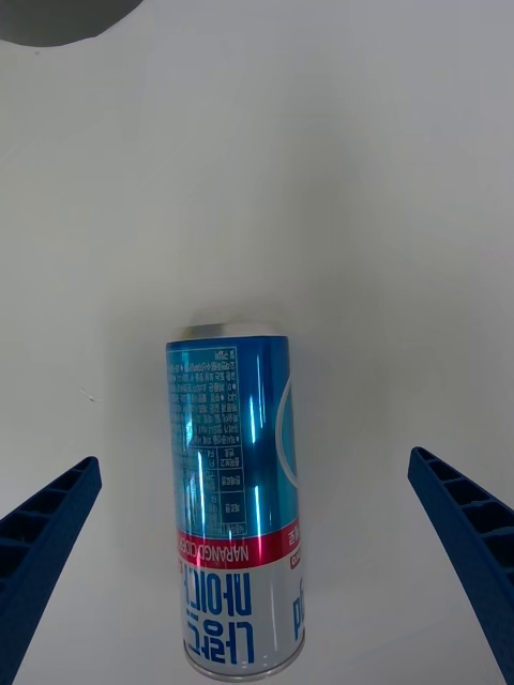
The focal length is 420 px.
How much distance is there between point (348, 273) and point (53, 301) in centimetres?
15.6

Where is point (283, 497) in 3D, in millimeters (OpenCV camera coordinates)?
(12, 59, 164)

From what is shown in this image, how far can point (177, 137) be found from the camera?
21.8 cm

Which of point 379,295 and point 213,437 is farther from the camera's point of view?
point 379,295

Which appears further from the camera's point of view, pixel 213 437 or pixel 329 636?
pixel 329 636

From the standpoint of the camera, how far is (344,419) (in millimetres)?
200

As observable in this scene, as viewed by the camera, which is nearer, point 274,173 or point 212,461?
point 212,461

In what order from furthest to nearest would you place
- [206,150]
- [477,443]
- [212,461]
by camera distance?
[206,150], [477,443], [212,461]

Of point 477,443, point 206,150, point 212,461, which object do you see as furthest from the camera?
point 206,150

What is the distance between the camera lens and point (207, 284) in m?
0.213

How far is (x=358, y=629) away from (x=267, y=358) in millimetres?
141

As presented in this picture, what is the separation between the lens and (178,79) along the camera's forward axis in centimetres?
21.8

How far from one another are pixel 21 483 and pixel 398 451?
0.198 metres

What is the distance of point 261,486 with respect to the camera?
15.8 centimetres

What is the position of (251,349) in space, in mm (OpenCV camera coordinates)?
(-1, 1, 159)

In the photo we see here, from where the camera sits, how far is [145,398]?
0.217 m

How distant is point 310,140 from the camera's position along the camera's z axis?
8.11 inches

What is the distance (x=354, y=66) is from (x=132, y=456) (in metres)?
0.224

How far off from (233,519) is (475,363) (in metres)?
0.128

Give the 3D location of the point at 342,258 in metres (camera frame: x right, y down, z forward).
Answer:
(0.043, -0.042, 0.202)

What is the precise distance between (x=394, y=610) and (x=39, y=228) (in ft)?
0.870

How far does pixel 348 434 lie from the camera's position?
20.0cm

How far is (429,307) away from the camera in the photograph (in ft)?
0.639
